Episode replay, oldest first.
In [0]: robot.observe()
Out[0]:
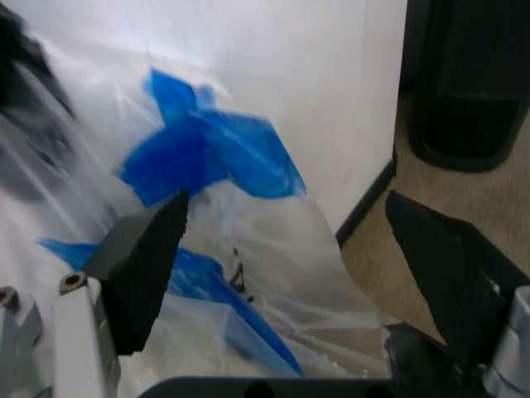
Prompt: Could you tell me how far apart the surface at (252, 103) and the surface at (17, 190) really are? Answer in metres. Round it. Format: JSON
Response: {"value_m": 0.23}

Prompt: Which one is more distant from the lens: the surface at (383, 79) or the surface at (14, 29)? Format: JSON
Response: {"value": "surface at (383, 79)"}

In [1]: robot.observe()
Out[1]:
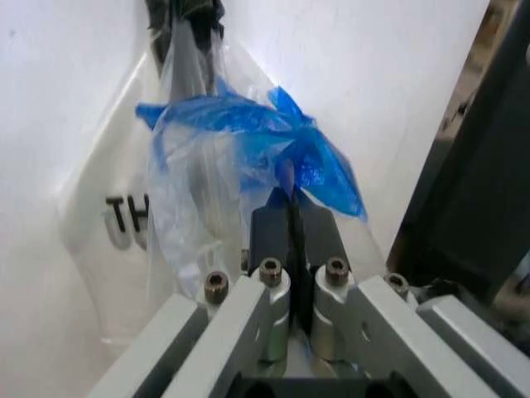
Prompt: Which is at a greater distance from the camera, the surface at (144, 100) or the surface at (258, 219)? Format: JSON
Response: {"value": "surface at (144, 100)"}

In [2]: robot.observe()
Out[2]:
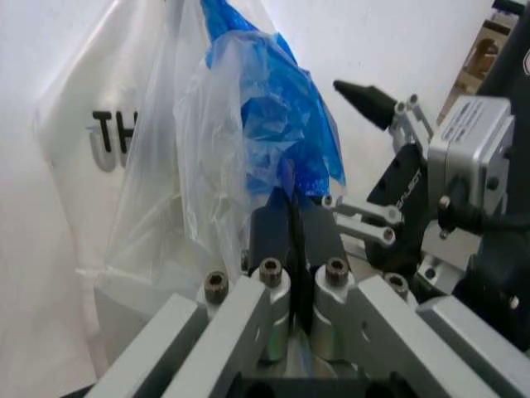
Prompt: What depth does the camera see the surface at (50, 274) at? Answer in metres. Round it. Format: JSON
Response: {"value_m": 0.33}

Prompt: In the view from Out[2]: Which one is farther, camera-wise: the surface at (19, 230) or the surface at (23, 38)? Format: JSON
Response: {"value": "surface at (19, 230)"}

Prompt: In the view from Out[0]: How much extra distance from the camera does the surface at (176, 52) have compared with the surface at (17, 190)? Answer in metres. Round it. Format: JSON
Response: {"value_m": 0.07}

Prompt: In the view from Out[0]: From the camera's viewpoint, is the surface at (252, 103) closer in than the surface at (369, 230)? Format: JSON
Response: {"value": true}

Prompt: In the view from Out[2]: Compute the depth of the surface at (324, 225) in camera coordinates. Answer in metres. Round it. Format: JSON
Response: {"value_m": 0.11}

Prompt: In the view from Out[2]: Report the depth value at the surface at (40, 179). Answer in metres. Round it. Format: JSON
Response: {"value_m": 0.27}

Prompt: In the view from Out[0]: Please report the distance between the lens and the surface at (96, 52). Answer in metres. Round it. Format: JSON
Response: {"value_m": 0.20}

